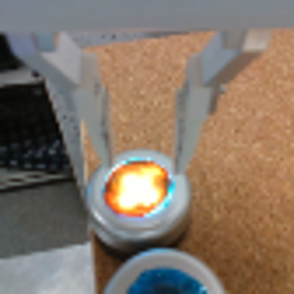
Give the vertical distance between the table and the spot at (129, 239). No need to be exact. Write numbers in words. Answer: three centimetres
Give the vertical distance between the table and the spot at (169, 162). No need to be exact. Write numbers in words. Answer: four centimetres
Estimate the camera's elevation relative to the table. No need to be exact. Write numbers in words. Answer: twenty-three centimetres
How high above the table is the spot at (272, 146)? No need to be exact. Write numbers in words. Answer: zero centimetres
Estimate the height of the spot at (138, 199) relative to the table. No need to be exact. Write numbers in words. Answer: four centimetres
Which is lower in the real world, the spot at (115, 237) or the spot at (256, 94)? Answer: the spot at (256, 94)
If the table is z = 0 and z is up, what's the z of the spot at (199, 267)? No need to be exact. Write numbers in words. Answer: four centimetres
